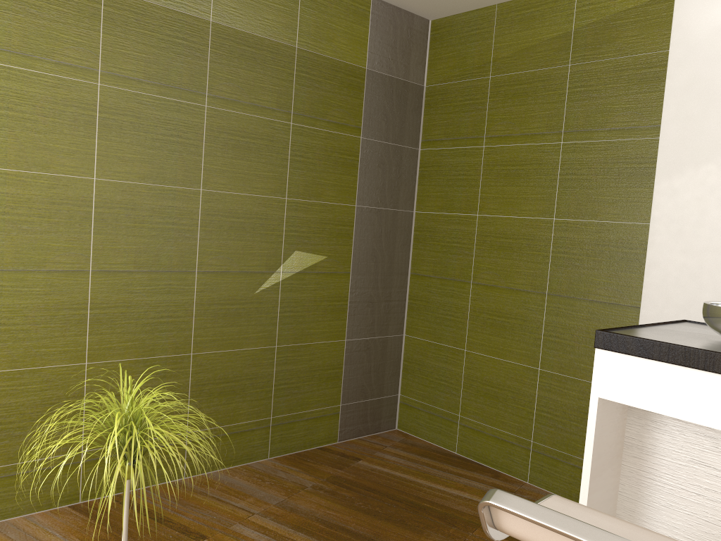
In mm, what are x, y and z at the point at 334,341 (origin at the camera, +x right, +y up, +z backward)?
(-158, -440, -3843)

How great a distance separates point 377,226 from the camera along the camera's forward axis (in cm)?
398

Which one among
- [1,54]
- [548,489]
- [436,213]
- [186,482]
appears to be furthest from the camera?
[436,213]

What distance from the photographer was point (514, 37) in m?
3.63

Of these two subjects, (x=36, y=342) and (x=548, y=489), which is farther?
(x=548, y=489)

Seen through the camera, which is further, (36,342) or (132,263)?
(132,263)

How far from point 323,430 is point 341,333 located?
609 mm

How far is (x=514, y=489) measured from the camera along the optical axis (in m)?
3.43

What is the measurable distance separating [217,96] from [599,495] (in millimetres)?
2463

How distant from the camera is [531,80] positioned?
11.6 feet

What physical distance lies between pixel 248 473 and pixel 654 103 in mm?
2806

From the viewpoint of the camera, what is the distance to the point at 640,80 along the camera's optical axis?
308 centimetres

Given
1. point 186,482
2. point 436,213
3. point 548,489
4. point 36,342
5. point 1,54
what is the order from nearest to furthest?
point 1,54, point 36,342, point 186,482, point 548,489, point 436,213

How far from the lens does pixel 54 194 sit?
2684 mm

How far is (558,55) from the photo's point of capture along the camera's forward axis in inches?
134

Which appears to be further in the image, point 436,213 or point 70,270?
point 436,213

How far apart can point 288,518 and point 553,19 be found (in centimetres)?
295

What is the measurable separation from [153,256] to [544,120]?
221 centimetres

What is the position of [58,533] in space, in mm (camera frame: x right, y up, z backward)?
(-1268, -1103, -2618)

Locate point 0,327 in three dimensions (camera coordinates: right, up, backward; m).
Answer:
(-1.50, -0.24, -2.60)

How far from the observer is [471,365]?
3838mm

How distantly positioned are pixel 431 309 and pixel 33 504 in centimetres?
245

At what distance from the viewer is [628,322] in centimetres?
312
